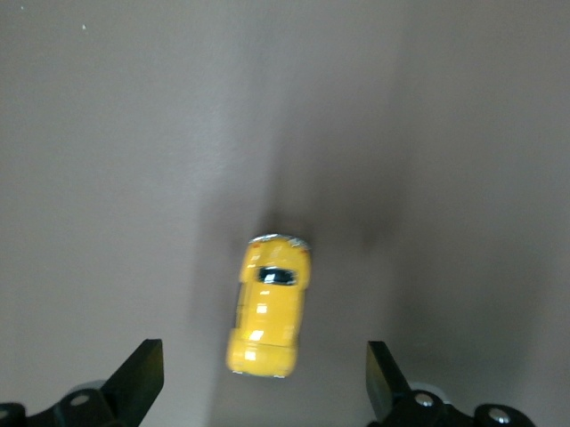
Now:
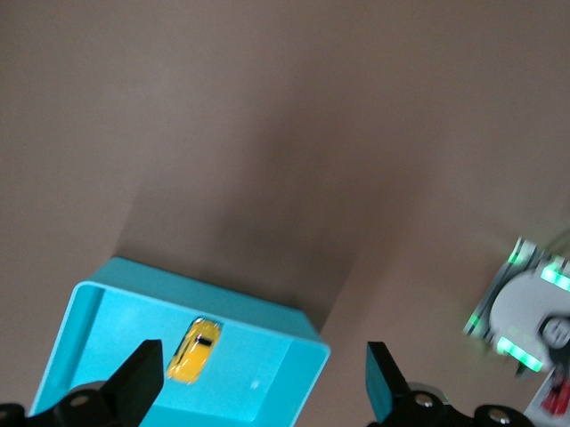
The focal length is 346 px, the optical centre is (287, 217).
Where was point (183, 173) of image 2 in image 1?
hidden
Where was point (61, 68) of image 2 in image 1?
[70, 172]
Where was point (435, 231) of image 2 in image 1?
out of view
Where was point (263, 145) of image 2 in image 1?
[423, 211]
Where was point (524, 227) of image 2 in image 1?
out of view
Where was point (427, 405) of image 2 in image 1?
on the gripper
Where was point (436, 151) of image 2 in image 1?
out of view
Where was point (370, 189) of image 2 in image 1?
out of view
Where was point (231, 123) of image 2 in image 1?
[360, 187]
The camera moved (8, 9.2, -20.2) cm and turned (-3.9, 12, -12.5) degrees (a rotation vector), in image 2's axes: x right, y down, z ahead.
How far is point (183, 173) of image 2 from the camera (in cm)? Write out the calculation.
Match in image 1: hidden, so can't triangulate
Estimated depth ≈ 46.0 cm
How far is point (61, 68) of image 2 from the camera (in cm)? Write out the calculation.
Match in image 1: (70, 172)
Lens distortion: small
With the camera's turn undone = (70, 172) rotated by (3.9, -12, 12.5) degrees = (-31, 74)
Disparity in x = -31 - 61 = -92 px
Pixels from centre = -31 - 287 = -318 px
Depth = (focal length × move right - pixels from centre × move ahead) / disparity = (346 × 8 - (-318) × (-20.2)) / (-92) = (2768 - 6423.6) / (-92) = -3655.6 / (-92) = 39.7 cm
